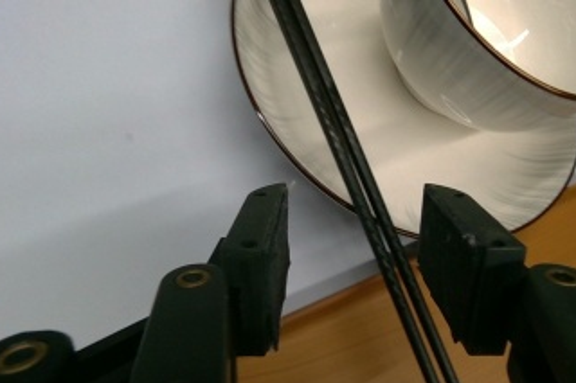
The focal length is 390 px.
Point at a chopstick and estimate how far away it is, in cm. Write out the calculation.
Pixel: (350, 157)
Edge pixels: (352, 205), (381, 194)
Size in the image = √((381 - 352)² + (205 - 194)²) = 31 px
True size ≈ 1.1 cm
Distance from the camera = focal length · true size / size in the image = 390 · 1.1 / 31 = 13.8 cm
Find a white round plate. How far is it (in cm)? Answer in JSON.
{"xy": [510, 168], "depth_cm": 20.3}
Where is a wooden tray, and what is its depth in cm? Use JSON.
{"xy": [339, 382], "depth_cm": 15.3}
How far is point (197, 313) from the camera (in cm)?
6.5
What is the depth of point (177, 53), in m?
0.17
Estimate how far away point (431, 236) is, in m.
0.10
